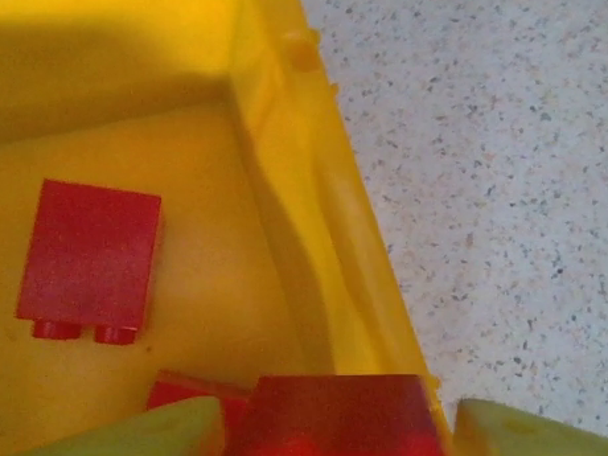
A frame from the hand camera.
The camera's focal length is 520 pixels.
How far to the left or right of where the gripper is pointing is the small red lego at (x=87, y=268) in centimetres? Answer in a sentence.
With respect to the gripper tips, the lateral displacement of the small red lego at (x=87, y=268) is 6.8 cm left.
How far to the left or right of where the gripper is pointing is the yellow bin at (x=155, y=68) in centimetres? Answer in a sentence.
With respect to the gripper tips, the lateral displacement of the yellow bin is 5.4 cm left.
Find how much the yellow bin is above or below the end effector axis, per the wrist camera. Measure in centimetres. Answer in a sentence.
In the wrist camera image, the vertical offset of the yellow bin from the gripper's pointing line is 4.9 cm up.
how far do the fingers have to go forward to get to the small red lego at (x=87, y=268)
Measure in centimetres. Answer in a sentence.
Moving straight along its axis, the tool tip reaches the level of the small red lego at (x=87, y=268) after 5.1 cm.
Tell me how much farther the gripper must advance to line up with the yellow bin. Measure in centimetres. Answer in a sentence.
Counting only the direction the gripper points, the yellow bin is ahead of the jaw tips by 8.6 cm.
